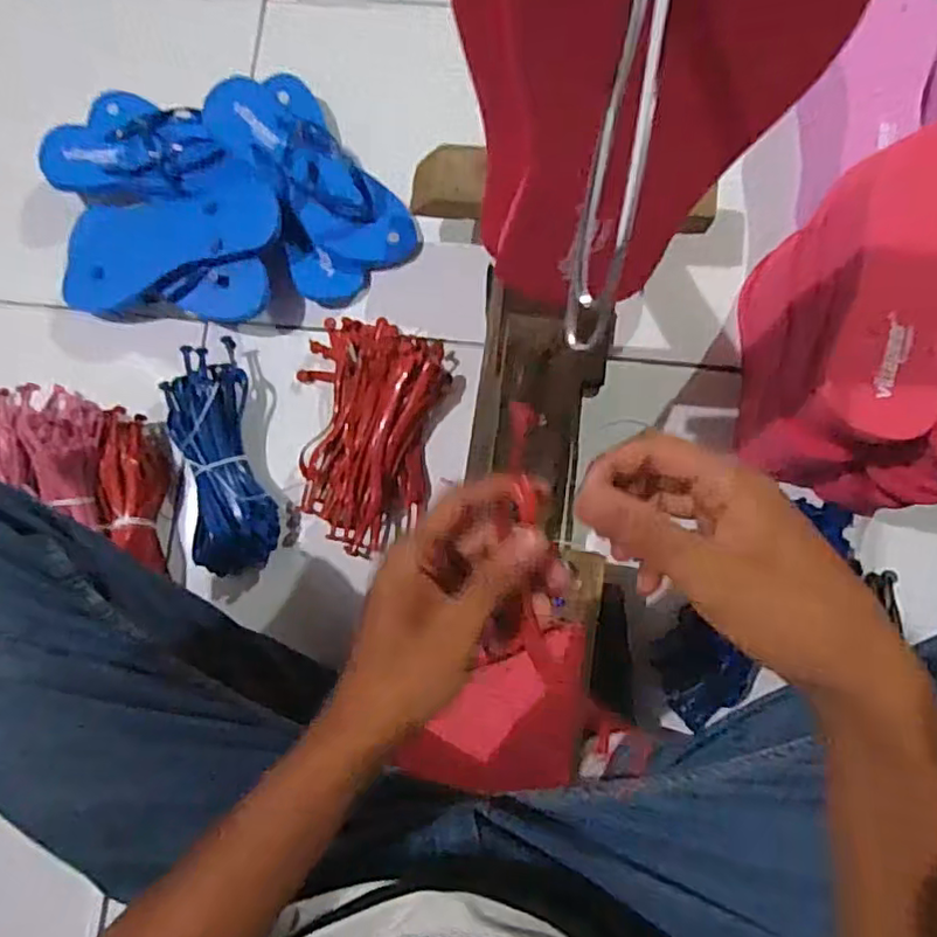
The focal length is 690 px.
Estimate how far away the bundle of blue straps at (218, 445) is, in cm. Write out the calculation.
Endpoints: (198, 346), (243, 574)
Actual span ≈ 23.3 cm
Span in pixels = √((243 - 198)² + (574 - 346)²) = 232 px
Distance from the camera = focal length · actual span / span in pixels = 690 · 23.3 / 232 = 69.3 cm
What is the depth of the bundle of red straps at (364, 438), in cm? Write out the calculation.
Endpoints: (387, 320), (345, 551)
Actual span ≈ 23.3 cm
Span in pixels = √((387 - 345)² + (551 - 320)²) = 235 px
Distance from the camera = focal length · actual span / span in pixels = 690 · 23.3 / 235 = 68.4 cm
